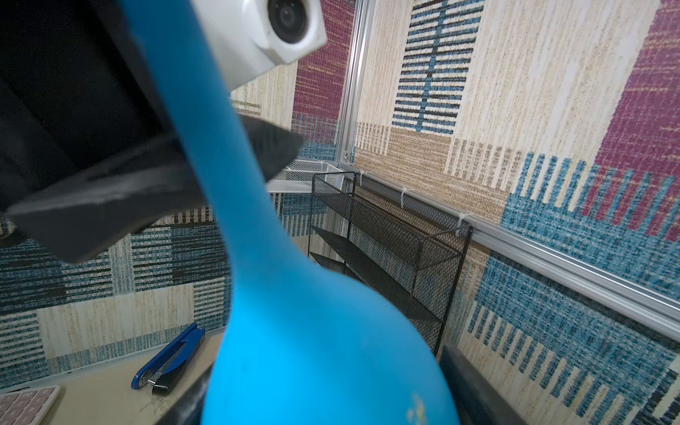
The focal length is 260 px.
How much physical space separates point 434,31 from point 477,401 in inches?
22.71

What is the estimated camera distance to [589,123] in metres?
0.328

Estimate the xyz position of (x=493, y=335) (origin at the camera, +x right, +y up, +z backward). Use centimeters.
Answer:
(26.5, -19.9, -45.3)

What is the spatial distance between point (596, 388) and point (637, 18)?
423 mm

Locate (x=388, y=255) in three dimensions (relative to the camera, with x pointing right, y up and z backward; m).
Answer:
(0.119, -0.098, -0.642)

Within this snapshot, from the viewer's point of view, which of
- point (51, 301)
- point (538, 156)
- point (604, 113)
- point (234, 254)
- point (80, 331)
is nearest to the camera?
point (234, 254)

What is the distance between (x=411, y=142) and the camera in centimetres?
55.7

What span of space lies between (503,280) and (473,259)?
0.184ft

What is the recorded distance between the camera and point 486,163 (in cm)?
43.6

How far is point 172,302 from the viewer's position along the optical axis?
620 millimetres

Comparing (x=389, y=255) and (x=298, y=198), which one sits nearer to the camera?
(x=389, y=255)

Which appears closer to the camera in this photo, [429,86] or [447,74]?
[447,74]

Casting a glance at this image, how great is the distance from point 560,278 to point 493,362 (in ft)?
0.685

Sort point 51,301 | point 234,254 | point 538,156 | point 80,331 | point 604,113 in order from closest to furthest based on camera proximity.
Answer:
point 234,254
point 604,113
point 538,156
point 51,301
point 80,331

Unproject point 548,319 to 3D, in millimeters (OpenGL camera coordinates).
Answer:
(308, -148, -386)

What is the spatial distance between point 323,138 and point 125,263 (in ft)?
1.685

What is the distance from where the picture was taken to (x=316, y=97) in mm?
654

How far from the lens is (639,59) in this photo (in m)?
0.290

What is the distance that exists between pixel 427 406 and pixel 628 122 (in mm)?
415

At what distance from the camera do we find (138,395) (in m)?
0.475

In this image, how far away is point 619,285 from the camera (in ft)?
0.933

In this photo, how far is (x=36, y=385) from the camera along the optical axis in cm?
50.2

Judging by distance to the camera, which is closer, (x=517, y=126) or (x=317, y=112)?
(x=517, y=126)
